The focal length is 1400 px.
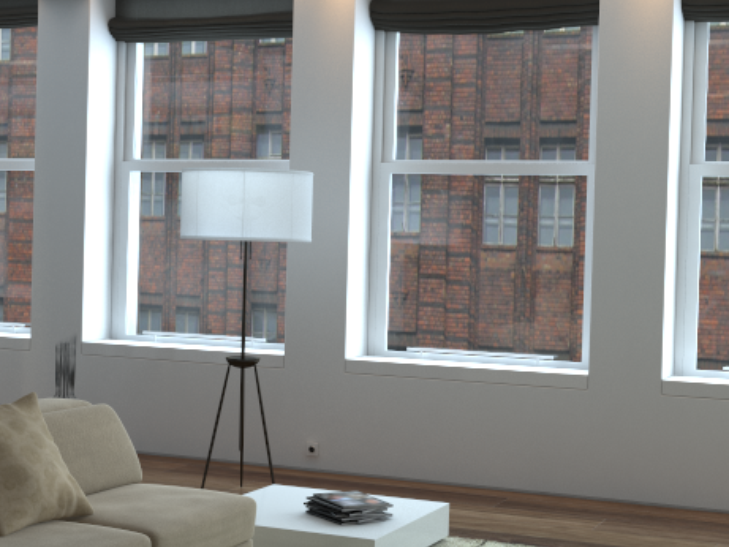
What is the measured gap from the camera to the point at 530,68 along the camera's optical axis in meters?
8.14

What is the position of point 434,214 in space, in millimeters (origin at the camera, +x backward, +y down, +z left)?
(-8341, -353, -413)

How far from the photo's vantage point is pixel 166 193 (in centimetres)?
904

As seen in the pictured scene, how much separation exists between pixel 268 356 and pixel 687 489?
2557 millimetres

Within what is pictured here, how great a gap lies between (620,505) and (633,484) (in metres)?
0.14

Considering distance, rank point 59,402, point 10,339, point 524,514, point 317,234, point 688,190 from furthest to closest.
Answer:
point 10,339 > point 317,234 > point 688,190 > point 524,514 > point 59,402

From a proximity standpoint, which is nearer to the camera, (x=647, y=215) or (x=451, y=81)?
(x=647, y=215)

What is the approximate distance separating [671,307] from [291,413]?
2.30 m

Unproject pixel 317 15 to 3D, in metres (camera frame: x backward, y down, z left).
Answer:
(-8.25, -1.52, 0.28)

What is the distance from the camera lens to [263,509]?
6148 mm

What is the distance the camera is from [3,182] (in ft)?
31.3

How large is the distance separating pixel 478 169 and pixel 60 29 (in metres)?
2.88

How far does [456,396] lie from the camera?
26.1 ft

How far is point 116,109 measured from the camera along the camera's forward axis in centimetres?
918

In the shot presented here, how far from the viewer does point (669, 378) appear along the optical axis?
7580 mm

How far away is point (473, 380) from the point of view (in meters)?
7.91

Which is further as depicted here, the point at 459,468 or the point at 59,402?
the point at 459,468

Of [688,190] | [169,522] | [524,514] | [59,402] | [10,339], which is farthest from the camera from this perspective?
[10,339]

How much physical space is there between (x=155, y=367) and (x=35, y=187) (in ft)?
4.76

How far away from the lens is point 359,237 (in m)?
8.35

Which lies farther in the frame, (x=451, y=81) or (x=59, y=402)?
(x=451, y=81)

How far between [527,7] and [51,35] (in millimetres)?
3107

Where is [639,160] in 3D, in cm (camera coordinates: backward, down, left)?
(-753, -61, -147)
